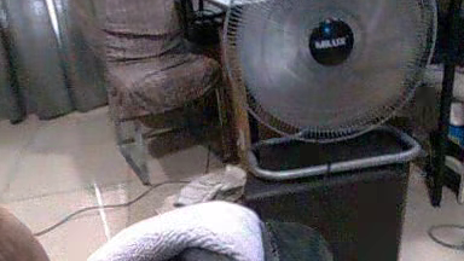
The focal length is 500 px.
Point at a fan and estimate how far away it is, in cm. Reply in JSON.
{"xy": [330, 24], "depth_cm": 101.9}
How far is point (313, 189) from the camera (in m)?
1.100
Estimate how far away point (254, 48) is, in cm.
106.6
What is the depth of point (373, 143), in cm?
119.3
